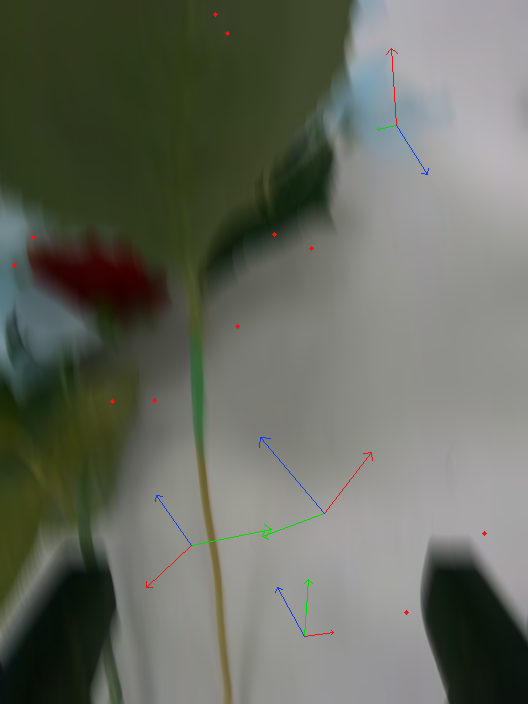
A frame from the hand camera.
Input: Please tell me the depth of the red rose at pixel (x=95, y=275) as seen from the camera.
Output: It's about 7.7 inches away.
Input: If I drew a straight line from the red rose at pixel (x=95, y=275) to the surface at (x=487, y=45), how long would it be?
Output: ~7.7 inches
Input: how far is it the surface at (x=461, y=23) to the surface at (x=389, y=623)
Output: About 9.9 inches apart.
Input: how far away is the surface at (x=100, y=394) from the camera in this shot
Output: Approximately 7.3 inches.
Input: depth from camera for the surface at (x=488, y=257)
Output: Roughly 6.7 inches.
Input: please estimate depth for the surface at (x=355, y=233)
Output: Around 7.5 inches.
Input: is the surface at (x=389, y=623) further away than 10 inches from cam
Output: No.
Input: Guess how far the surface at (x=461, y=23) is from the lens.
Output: Its depth is about 7.3 inches.
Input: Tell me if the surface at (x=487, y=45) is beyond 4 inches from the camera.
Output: Yes.
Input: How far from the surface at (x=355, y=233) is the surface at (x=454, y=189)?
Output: The distance is about 1.7 inches.
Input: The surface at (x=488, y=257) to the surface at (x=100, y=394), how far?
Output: I get 6.7 inches.
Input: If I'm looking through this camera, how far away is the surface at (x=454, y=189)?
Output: About 7.0 inches from the camera.
